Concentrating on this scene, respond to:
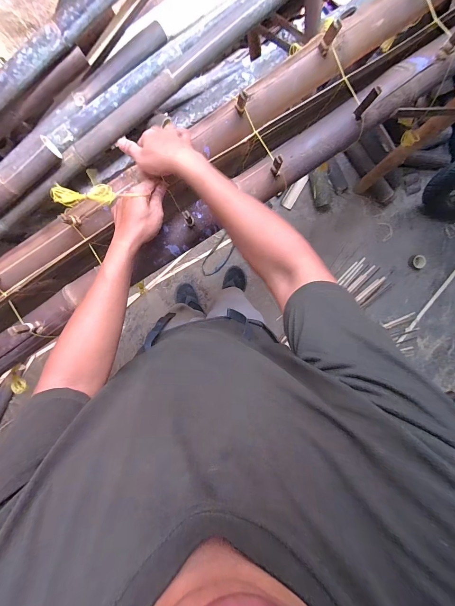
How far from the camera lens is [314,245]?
1494 millimetres

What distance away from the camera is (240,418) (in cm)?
25.6

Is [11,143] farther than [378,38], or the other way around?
[11,143]

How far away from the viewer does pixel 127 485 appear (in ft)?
0.68

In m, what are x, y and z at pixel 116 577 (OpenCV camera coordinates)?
(-0.066, 0.163, 0.161)

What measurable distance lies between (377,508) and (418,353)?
5.884 ft

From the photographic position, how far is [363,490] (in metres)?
0.18

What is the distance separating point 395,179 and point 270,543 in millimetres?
1725

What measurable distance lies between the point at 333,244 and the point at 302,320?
1.26m

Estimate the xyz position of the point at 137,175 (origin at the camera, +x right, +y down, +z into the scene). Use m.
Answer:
(-0.169, -0.239, 0.509)

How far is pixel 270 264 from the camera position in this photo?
37.4 centimetres

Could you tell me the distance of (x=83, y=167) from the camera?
98.2cm

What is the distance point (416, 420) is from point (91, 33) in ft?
4.47

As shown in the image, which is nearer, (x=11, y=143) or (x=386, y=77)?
(x=386, y=77)

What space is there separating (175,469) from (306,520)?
0.329ft

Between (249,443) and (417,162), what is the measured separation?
162.7 centimetres

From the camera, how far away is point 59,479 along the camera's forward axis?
0.22 meters

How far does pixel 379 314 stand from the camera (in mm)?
1591

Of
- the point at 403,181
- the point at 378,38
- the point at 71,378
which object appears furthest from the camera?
the point at 403,181

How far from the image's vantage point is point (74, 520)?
0.19 metres

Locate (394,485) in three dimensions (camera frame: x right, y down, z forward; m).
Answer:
(0.110, 0.120, 0.179)

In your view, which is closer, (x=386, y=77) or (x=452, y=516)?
(x=452, y=516)

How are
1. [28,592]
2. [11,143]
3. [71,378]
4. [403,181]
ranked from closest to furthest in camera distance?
1. [28,592]
2. [71,378]
3. [11,143]
4. [403,181]
